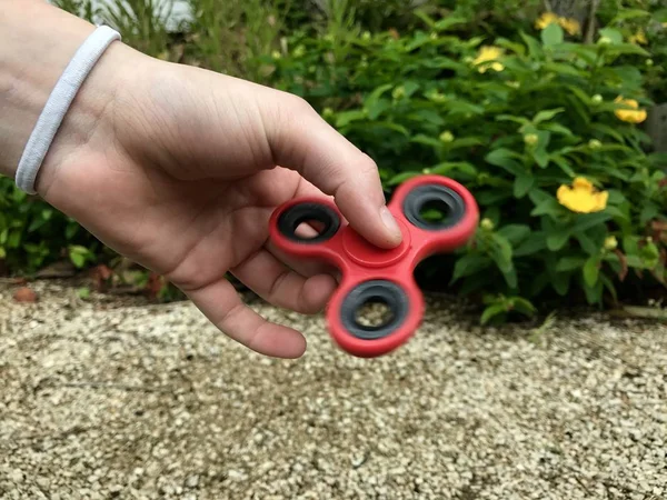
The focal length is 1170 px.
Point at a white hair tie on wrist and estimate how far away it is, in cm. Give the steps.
Location: (60, 106)
Edge pixels: (18, 186), (105, 26)
Span in the image = √((105 - 18)² + (186 - 26)²) = 182 px
Real span ≈ 5.7 cm
Depth = focal length · real span / span in the image = 1170 · 5.7 / 182 = 36.6 cm
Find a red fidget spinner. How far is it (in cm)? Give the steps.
Location: (378, 261)
Edge pixels: (327, 306), (471, 195)
Span in the image = √((471 - 327)² + (306 - 195)²) = 182 px
Real span ≈ 5.6 cm
Depth = focal length · real span / span in the image = 1170 · 5.6 / 182 = 36.0 cm
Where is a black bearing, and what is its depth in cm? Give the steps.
Location: (375, 296)
Edge pixels: (342, 321), (407, 296)
Span in the image = √((407 - 342)² + (321 - 296)²) = 70 px
Real span ≈ 2.0 cm
Depth = focal length · real span / span in the image = 1170 · 2.0 / 70 = 33.4 cm
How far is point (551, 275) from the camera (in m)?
0.498
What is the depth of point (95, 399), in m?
0.483
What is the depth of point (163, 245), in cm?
39.7
